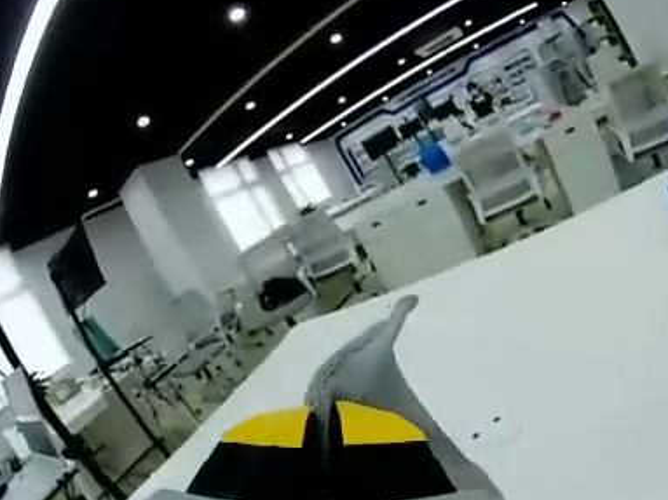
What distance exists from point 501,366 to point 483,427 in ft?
0.394

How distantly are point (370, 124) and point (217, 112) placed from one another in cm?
249.5

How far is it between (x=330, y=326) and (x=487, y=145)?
1.965 meters

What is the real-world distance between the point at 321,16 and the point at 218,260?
3.207 metres

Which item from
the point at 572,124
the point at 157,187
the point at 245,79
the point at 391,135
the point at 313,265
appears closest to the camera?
the point at 572,124

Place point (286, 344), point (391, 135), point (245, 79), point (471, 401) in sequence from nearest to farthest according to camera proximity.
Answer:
point (471, 401) → point (286, 344) → point (245, 79) → point (391, 135)

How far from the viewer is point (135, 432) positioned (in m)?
2.630

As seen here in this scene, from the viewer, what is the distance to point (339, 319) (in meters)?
1.077

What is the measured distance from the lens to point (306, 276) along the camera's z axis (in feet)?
9.313

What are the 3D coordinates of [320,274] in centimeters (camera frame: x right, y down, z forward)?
(-11.2, 19.9, 303.0)

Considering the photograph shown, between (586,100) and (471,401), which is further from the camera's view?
(586,100)

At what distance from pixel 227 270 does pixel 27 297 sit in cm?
275.5

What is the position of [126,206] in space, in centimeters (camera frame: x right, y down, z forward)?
(-283.1, -59.1, 448.9)

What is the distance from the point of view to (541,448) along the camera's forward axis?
31.4 centimetres

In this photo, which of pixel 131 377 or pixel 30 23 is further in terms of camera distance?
pixel 131 377

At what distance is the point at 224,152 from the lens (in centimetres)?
551.5

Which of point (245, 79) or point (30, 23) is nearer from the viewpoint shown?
point (30, 23)

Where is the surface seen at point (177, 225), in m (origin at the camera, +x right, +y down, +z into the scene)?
(-1.955, -0.302, 4.340)

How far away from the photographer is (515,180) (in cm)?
229.1

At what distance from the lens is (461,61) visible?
203.54 inches

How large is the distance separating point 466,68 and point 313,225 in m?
4.158

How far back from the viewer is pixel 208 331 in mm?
3428

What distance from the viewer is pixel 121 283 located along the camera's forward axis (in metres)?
4.433
